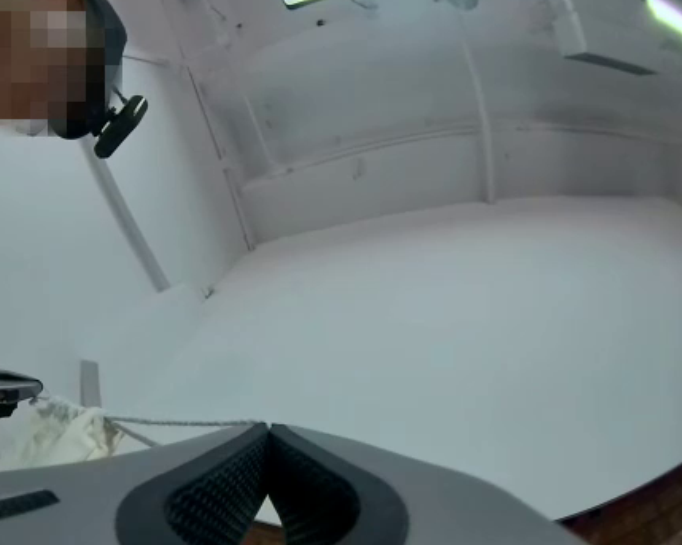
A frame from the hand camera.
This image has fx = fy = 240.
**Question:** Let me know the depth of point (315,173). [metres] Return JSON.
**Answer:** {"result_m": 1.7}

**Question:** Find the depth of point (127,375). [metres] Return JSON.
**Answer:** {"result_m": 0.5}

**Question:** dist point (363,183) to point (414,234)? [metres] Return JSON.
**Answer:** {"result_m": 0.6}

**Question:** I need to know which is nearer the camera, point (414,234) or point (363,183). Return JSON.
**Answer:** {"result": "point (414,234)"}

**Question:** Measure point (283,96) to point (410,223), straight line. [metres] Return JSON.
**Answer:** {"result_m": 1.3}

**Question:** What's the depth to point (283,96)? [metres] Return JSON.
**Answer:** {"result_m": 1.7}

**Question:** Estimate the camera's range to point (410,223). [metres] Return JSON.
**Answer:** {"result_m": 1.6}

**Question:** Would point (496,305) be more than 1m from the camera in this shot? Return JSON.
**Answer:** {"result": false}

